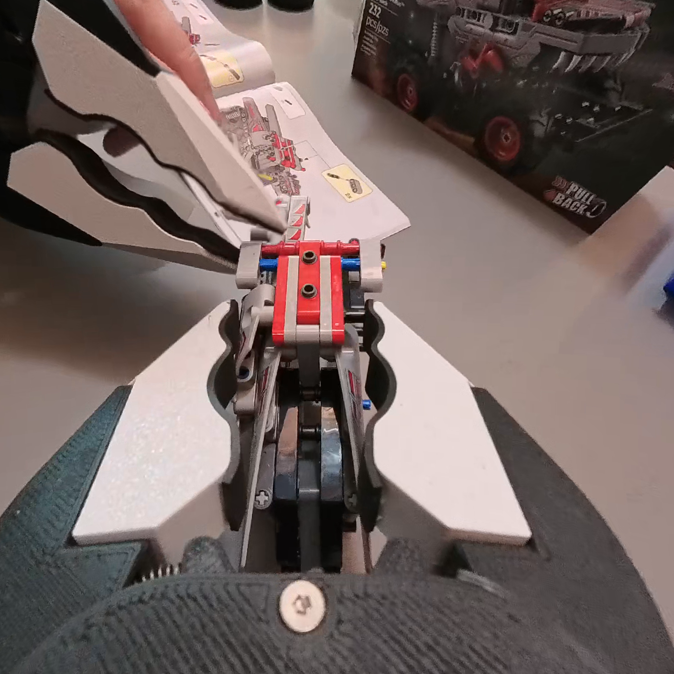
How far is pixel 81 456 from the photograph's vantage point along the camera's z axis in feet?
0.227

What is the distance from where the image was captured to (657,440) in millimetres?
244

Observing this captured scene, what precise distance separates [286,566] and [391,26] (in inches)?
15.56

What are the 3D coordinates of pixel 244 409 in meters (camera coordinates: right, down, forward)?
(-0.034, 0.027, 0.135)

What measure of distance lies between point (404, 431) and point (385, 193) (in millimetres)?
263

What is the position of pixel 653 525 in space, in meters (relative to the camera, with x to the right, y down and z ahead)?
(0.163, 0.099, 0.218)

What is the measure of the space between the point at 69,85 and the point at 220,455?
13.8cm

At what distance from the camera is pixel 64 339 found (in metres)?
0.204

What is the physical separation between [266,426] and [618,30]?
12.04 inches

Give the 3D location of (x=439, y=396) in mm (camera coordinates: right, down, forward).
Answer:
(23, 14, 91)

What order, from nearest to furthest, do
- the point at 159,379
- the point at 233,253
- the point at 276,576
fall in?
1. the point at 276,576
2. the point at 159,379
3. the point at 233,253

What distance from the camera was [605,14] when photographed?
0.803 ft

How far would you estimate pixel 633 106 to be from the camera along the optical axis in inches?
10.33

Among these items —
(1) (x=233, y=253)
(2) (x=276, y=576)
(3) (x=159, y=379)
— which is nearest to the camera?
(2) (x=276, y=576)

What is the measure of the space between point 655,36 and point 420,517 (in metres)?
0.311

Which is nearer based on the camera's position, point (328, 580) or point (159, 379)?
point (328, 580)

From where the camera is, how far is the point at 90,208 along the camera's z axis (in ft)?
0.472

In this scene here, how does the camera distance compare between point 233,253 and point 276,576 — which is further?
point 233,253

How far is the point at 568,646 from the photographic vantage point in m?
0.051

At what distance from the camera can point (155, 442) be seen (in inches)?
2.89

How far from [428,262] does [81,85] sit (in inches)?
8.67

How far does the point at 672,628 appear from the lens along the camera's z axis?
0.642 feet
